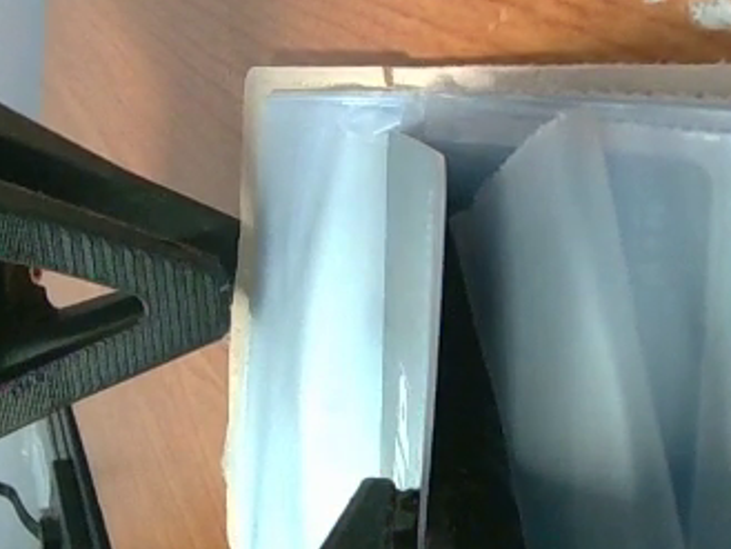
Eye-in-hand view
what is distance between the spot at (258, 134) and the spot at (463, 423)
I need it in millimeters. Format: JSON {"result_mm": 93}
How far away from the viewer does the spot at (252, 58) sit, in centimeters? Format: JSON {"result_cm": 19.3}
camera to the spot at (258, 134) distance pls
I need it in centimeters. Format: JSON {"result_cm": 17.7}
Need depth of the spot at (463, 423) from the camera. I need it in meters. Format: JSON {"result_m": 0.103}
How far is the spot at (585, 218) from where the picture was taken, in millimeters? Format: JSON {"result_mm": 89}
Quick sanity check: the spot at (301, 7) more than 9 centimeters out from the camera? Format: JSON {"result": true}
